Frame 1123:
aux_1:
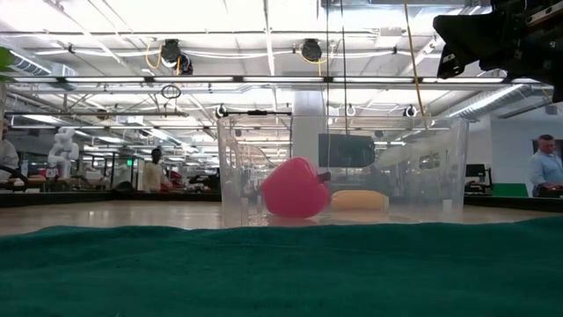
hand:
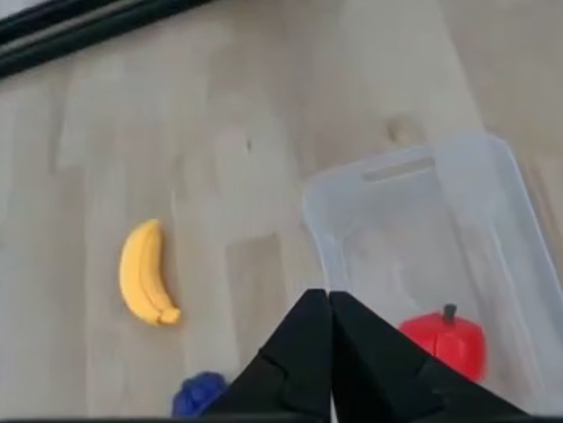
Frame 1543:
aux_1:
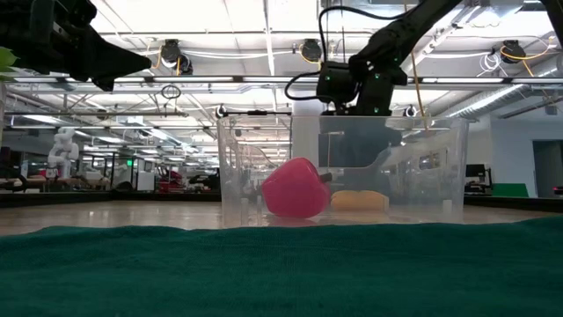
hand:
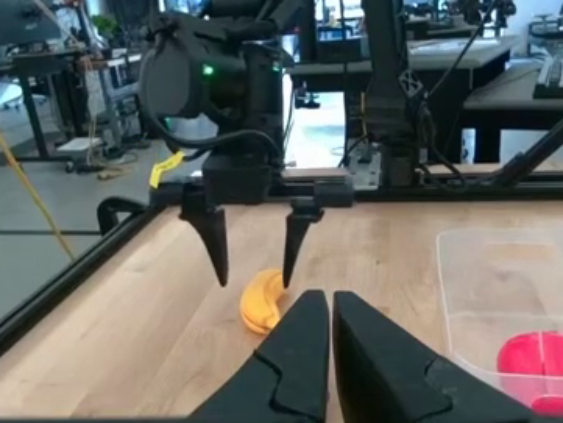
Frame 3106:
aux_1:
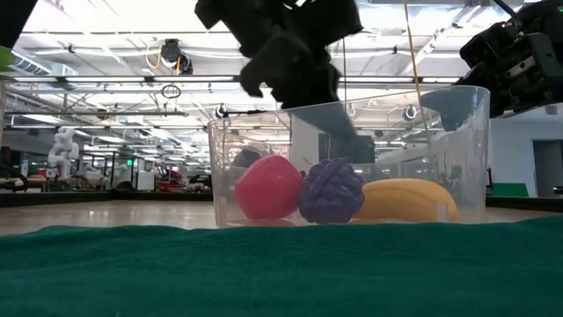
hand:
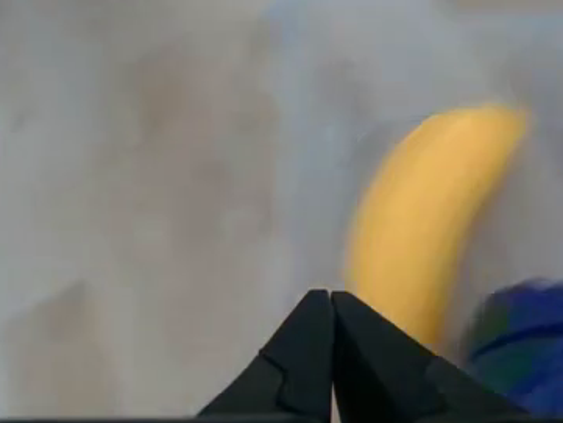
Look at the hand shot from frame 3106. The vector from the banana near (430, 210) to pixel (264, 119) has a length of 9.3 cm.
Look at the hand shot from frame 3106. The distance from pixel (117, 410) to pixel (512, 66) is 20.5 cm.
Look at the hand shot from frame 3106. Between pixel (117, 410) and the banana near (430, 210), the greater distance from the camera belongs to pixel (117, 410).
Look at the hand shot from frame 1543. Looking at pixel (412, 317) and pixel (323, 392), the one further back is pixel (412, 317).
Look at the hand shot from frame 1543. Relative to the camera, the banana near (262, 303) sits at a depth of 45.6 cm.
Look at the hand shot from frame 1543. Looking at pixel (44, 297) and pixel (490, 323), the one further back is pixel (44, 297).
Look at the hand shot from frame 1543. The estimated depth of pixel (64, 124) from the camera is 474.4 cm.
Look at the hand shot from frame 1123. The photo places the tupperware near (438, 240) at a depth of 38.9 cm.
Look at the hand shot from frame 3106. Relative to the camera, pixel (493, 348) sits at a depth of 13.0 cm.
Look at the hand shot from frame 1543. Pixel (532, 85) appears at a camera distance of 113.4 cm.
